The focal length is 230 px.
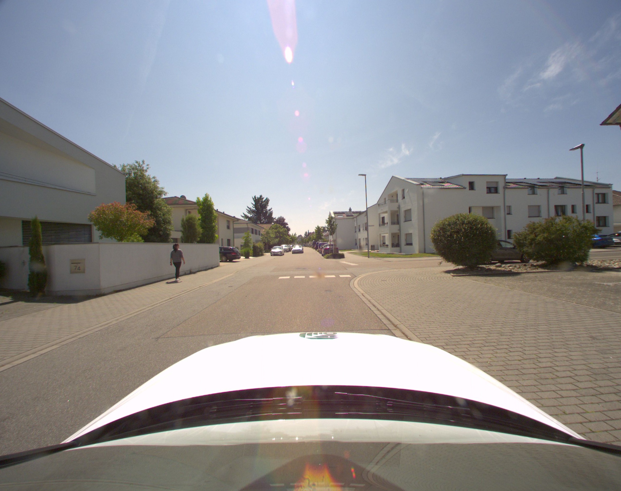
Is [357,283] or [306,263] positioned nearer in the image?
[357,283]

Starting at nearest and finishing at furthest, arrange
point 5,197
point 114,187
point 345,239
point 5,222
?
point 5,197 < point 5,222 < point 114,187 < point 345,239

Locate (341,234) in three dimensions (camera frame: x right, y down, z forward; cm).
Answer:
(621, -217, 5493)

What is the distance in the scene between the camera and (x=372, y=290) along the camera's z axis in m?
7.37

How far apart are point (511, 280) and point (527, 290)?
64.6 inches

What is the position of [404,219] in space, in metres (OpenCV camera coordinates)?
(11.08, -2.95, 28.87)

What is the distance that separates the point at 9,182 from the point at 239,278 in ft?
29.9

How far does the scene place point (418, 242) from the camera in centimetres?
2594

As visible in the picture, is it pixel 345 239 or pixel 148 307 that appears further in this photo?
pixel 345 239

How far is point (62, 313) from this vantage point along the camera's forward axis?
582 centimetres

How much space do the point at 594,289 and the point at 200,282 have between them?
13390 mm

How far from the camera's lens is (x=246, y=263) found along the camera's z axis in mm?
20925

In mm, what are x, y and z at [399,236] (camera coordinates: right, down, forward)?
(11006, -1016, 30116)

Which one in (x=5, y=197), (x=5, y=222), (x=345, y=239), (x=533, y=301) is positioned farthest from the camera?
(x=345, y=239)

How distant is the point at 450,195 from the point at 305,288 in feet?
82.7

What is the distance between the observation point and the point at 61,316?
17.9 ft

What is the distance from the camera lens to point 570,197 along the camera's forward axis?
1119 inches

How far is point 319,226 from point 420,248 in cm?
2636

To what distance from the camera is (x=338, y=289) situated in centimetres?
775

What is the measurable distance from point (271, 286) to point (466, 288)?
20.9ft

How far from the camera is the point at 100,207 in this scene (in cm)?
1058

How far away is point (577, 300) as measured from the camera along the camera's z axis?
17.0ft

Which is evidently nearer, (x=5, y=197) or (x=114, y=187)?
(x=5, y=197)
